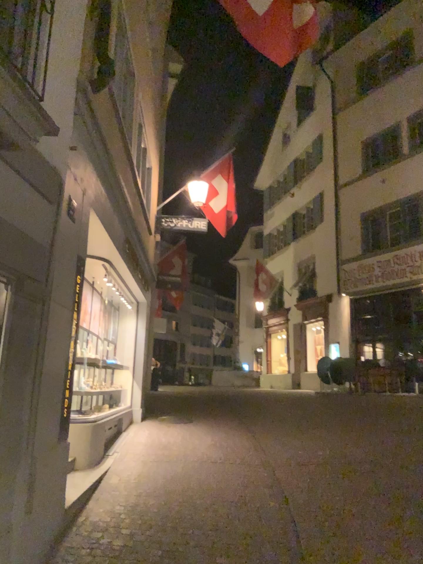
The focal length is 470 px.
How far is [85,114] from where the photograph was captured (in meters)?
3.93

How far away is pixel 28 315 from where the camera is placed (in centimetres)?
285

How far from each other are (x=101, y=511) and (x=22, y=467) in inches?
57.8

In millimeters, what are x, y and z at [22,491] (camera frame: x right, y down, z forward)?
(-1116, 1275, 2787)

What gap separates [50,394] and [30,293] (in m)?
0.80

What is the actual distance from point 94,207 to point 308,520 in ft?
11.3

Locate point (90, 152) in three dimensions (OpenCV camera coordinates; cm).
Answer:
(-107, -110, 417)

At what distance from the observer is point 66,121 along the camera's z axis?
10.8ft

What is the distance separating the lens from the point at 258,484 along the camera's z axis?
4.78 m

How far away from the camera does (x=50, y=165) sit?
10.0ft

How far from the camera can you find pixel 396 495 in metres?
4.47

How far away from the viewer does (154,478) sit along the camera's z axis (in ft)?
16.0

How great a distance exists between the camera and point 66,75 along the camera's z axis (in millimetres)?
3240

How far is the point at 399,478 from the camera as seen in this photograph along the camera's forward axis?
491 cm

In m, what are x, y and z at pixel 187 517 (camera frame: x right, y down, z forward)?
(-0.19, 2.01, 3.91)

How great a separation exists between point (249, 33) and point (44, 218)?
2294 millimetres
